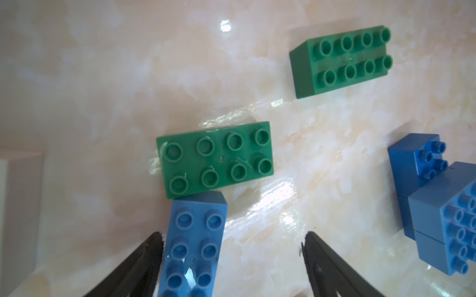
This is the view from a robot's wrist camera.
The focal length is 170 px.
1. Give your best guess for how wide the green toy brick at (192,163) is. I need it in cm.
3.1cm
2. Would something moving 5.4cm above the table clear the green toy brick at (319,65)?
Yes
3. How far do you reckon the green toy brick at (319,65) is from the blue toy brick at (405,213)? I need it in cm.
16.8cm
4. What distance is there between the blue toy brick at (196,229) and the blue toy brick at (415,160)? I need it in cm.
18.0cm
